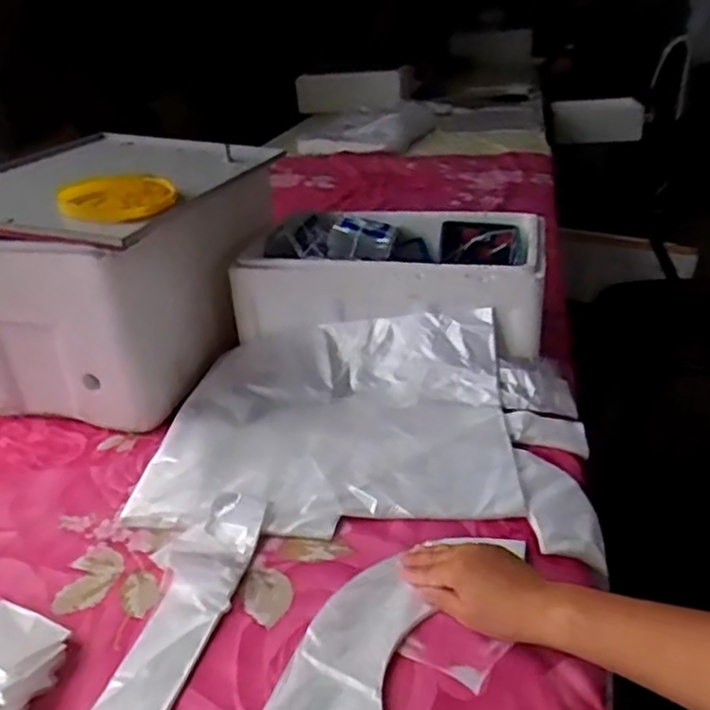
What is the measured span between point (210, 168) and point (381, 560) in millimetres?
636

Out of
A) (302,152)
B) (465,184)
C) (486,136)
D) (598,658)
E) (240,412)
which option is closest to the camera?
(598,658)

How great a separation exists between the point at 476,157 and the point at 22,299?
154.1 cm

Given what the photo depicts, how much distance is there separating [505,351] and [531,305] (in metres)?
0.06

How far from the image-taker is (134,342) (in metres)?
0.79

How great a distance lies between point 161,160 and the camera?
1.10 meters

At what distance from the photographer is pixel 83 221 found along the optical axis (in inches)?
29.74

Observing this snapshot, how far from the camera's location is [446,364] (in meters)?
0.84

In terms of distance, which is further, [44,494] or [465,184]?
[465,184]

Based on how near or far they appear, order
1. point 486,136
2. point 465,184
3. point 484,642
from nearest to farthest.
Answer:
1. point 484,642
2. point 465,184
3. point 486,136

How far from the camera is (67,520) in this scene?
2.319ft

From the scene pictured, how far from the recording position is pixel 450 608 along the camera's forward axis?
565 millimetres

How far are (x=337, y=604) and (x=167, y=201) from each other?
486 millimetres

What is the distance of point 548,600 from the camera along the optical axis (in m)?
0.51

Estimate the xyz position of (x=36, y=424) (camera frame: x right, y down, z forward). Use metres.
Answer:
(-0.390, 0.085, 0.860)

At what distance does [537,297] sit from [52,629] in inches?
23.66

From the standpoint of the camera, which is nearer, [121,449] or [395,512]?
[395,512]

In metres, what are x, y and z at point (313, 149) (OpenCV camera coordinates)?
(-0.119, -0.591, 2.021)

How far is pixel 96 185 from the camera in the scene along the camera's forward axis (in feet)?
2.70

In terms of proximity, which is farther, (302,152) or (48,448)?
(302,152)

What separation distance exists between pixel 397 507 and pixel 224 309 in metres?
0.36

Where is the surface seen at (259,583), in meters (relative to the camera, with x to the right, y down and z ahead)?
(-0.085, 0.202, 0.623)

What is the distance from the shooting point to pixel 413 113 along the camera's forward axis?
2416 mm
